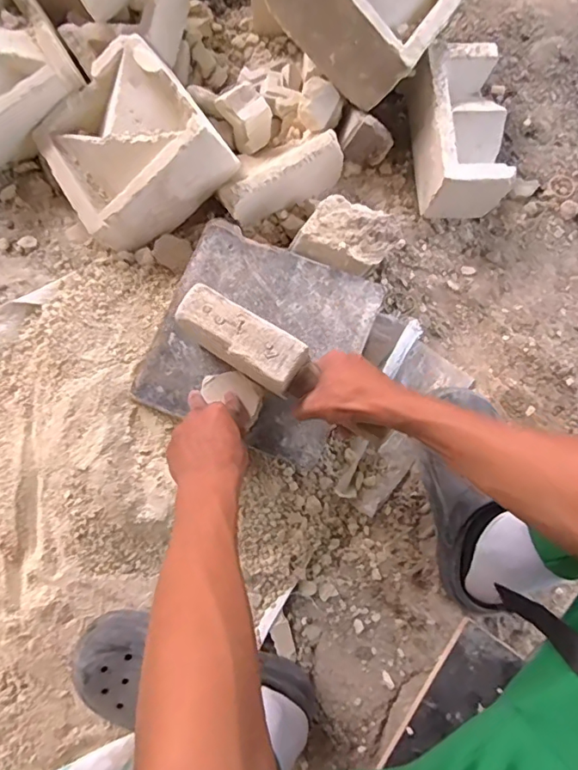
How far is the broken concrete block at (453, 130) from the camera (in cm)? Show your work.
Endpoints: (450, 42), (470, 218)
Actual size ≈ 24.6 cm
Size in pixels = √((470 − 450)² + (218 − 42)²) = 177 px
Focal length ≈ 500 px
Depth = focal length × actual size ÷ size in pixels = 500 × 24.6 ÷ 177 = 69.5 cm
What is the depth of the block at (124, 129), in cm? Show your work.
Endpoints: (93, 64), (200, 206)
Actual size ≈ 24.0 cm
Size in pixels = √((200 − 93)² + (206 − 64)²) = 178 px
Depth = focal length × actual size ÷ size in pixels = 500 × 24.0 ÷ 178 = 67.4 cm
